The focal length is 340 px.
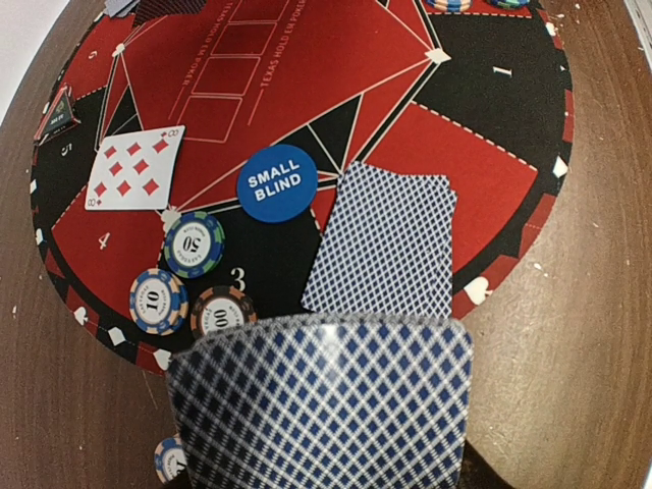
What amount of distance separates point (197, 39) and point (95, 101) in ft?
0.36

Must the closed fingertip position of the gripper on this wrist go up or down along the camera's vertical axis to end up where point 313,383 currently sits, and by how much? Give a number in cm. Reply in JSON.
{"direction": "up", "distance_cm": 3.0}

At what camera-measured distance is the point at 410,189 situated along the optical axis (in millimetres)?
181

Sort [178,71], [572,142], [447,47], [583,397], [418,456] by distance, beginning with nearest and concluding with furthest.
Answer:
1. [418,456]
2. [583,397]
3. [572,142]
4. [447,47]
5. [178,71]

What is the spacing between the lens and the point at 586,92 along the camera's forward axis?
181 millimetres

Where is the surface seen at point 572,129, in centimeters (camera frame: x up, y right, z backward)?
(8.1, 15.4, -17.7)

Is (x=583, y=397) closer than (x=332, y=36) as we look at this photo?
Yes

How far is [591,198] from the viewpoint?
0.559 feet

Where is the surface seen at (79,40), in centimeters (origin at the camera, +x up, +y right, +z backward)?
(25.1, -29.8, -26.9)

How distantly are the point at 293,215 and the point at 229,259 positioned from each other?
45mm

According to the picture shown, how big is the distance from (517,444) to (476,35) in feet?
0.88

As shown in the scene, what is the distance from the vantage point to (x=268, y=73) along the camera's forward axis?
0.21m

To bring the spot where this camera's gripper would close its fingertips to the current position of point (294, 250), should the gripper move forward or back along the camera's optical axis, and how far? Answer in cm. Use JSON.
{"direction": "forward", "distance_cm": 9.4}

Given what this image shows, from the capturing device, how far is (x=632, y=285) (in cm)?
15.8

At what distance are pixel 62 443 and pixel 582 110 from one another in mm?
469

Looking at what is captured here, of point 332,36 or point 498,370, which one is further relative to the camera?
point 332,36

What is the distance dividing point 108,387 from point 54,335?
7.3 cm

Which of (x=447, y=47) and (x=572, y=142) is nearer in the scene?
(x=572, y=142)

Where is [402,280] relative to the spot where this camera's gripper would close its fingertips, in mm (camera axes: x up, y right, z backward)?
(40, 34, -81)

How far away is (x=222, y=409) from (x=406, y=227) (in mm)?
141

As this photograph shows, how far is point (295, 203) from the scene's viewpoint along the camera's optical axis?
0.615ft

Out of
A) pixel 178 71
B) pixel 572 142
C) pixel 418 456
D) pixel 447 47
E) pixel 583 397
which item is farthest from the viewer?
pixel 178 71

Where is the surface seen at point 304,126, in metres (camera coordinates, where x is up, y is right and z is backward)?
(0.078, -0.019, -0.199)

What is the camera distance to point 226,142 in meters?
0.20

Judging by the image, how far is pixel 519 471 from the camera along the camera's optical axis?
15.1 centimetres

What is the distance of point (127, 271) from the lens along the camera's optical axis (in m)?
0.20

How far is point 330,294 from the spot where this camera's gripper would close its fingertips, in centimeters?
8.9
